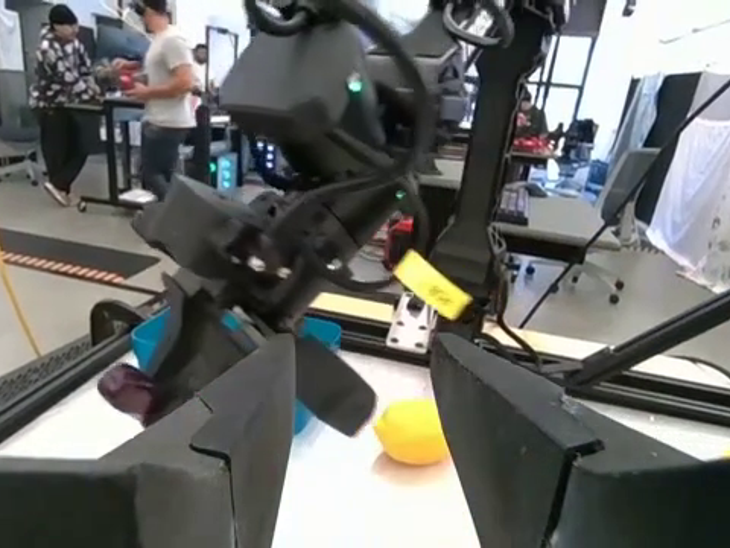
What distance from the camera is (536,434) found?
0.07 meters

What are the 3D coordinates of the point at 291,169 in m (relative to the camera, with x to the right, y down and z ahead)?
(-0.038, -0.052, 0.247)

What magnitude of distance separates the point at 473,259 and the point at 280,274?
1.093ft

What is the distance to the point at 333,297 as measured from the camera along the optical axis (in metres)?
0.77

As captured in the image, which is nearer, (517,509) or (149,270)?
(517,509)

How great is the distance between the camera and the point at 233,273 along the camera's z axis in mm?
238

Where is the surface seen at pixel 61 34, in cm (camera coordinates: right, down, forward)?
(-232.8, -184.4, 357.2)

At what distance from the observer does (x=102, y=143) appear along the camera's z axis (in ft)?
13.46

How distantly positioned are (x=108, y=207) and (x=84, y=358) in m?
4.29

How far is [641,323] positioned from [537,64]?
10.000ft

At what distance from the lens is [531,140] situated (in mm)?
3470

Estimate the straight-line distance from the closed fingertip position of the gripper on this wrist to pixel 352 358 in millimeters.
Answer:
492

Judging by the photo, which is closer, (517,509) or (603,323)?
(517,509)

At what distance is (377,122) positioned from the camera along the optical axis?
24.6 cm

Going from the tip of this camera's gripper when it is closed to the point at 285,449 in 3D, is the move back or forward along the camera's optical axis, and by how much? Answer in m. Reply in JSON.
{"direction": "back", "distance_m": 0.021}

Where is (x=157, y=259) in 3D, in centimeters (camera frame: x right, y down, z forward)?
(-139.6, -9.8, 319.9)

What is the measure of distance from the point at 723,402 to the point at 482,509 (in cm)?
64.2

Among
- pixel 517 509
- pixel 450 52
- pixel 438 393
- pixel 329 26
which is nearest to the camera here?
pixel 517 509

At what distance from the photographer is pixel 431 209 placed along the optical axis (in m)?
1.16

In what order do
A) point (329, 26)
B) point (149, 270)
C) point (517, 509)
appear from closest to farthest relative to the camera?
point (517, 509) < point (329, 26) < point (149, 270)

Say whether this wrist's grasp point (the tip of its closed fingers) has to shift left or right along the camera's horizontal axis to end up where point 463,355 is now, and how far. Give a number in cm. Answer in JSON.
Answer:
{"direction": "right", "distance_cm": 1.8}

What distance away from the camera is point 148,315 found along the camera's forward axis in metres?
0.57

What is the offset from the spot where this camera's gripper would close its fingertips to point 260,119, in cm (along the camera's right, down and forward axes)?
(-4.6, -8.7, 10.2)

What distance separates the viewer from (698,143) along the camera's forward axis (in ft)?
13.45

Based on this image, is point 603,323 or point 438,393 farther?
point 603,323

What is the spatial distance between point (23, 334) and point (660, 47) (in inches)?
207.86

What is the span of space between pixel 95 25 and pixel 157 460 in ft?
16.06
